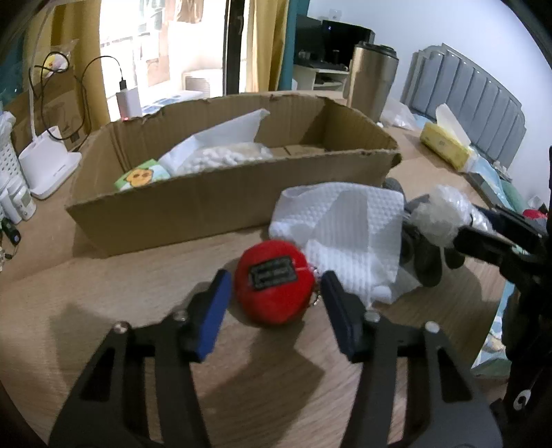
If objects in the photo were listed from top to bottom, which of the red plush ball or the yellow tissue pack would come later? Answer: the red plush ball
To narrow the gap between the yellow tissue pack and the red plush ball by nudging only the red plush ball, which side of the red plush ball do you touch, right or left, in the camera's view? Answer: left
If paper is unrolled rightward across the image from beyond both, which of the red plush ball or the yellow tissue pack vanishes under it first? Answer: the red plush ball
